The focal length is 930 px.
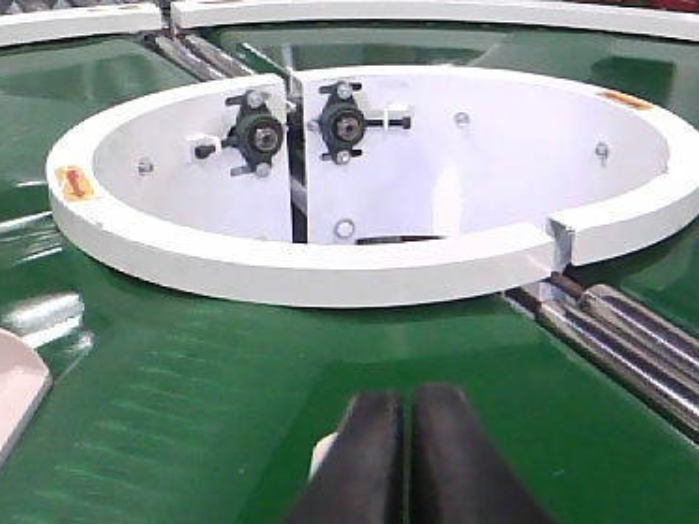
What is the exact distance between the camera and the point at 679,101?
3.922 feet

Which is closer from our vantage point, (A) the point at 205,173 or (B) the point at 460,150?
(A) the point at 205,173

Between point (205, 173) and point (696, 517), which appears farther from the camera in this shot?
point (205, 173)

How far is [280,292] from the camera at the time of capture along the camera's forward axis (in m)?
0.671

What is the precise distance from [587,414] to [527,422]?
0.038 metres

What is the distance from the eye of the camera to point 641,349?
0.628 metres

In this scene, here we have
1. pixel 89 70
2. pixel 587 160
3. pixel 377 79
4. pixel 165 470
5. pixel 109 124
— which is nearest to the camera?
pixel 165 470

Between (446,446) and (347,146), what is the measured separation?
42.32 inches

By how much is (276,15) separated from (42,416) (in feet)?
3.849

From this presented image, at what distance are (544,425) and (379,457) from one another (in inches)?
18.58

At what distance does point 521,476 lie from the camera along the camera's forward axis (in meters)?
0.508

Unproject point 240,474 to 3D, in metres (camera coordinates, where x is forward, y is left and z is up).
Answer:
(0.517, 0.059, -0.117)

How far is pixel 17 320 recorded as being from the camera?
672 millimetres

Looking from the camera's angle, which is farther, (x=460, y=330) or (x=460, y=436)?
(x=460, y=330)

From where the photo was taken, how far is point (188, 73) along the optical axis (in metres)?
1.294

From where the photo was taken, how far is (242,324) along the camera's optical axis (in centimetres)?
65.8

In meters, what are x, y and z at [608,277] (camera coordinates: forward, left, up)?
(0.728, -0.208, -0.013)

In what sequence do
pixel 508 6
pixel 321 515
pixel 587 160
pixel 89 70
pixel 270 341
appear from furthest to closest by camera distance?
pixel 508 6
pixel 89 70
pixel 587 160
pixel 270 341
pixel 321 515

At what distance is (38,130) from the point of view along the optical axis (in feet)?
3.457

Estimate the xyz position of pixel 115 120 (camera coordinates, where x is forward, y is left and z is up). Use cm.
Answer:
(96.4, 24.0, 14.7)

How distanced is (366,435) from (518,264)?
596 millimetres

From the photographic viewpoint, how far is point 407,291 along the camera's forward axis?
0.666 metres

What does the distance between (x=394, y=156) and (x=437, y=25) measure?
545 millimetres
